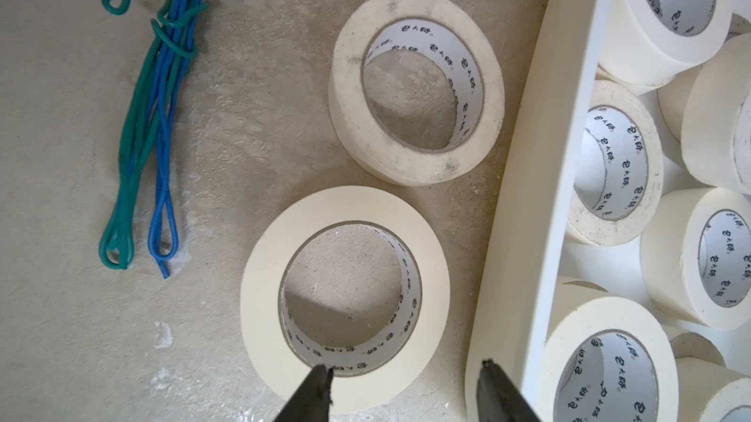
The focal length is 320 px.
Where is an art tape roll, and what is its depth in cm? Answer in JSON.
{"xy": [377, 367], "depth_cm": 17.9}
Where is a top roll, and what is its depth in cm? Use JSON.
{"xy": [671, 8], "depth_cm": 25.2}
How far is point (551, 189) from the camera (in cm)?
15.8
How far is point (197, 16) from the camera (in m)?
0.176
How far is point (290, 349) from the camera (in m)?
0.165
